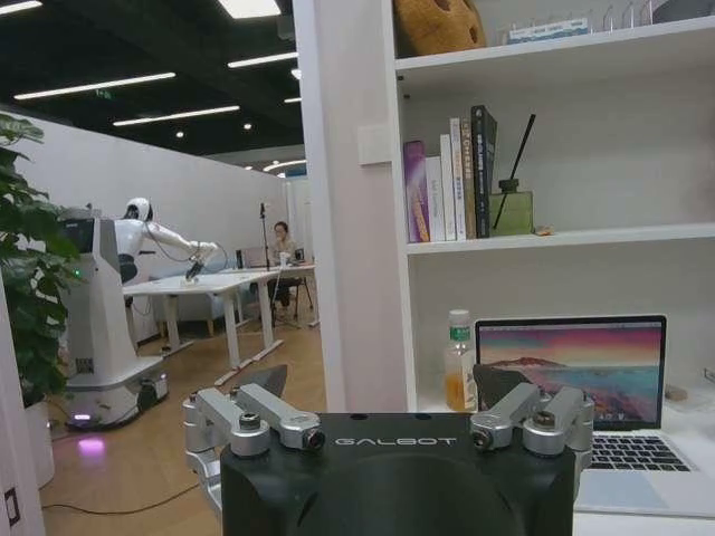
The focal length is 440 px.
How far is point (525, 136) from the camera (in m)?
0.91
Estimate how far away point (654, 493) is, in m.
0.58
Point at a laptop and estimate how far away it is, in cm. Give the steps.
Pixel: (607, 356)
Endpoints: (592, 317), (596, 510)
Size in the image = sqrt((596 - 592)^2 + (510 - 317)^2) = 193 px
Physical size: about 28.9 cm
Distance = focal length * physical size / size in the image = 440 * 28.9 / 193 = 65.9 cm
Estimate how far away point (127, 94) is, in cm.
643.0
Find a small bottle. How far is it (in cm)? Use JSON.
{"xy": [460, 357], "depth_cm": 86.4}
